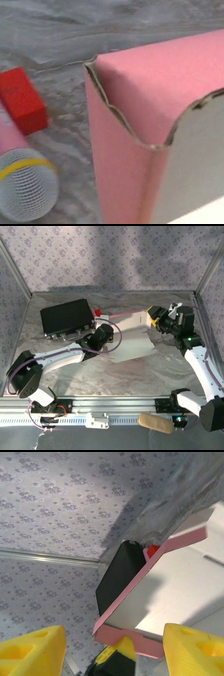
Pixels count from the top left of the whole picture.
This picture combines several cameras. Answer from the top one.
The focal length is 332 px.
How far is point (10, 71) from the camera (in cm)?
31.9
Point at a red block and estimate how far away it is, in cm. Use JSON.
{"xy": [21, 99], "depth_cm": 30.1}
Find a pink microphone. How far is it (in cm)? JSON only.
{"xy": [8, 162], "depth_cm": 24.1}
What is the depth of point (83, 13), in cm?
42.8
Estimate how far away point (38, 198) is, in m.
0.242
